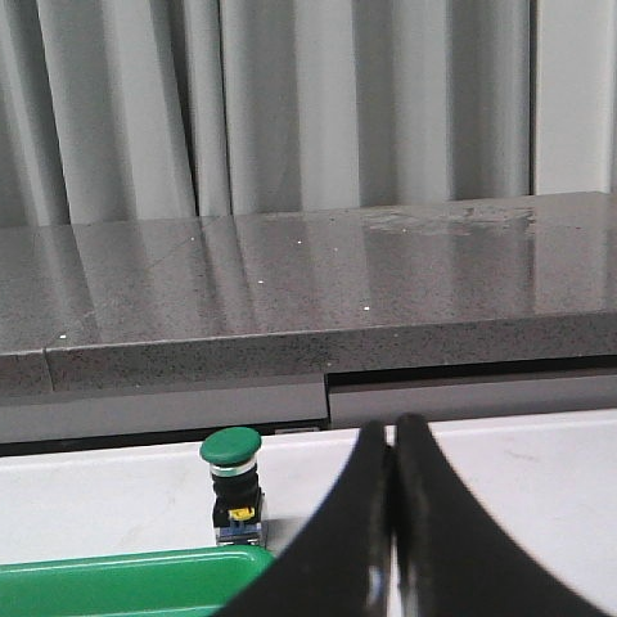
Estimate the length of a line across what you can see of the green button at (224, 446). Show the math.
Real size ≈ 3.7 cm
Opposite edges: (199, 452), (260, 440)
Size in pixels = sqrt((260 - 199)^2 + (452 - 440)^2) = 62 px
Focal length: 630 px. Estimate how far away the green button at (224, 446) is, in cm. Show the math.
Distance from the camera = focal length * real size / size in pixels = 630 * 3.7 / 62 = 37.6 cm
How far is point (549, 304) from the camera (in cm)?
55.7
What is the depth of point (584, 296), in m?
0.575
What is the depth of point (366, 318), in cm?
55.4
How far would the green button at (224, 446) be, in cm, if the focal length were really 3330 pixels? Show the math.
Distance from the camera = focal length * real size / size in pixels = 3330 * 3.7 / 62 = 198.7 cm
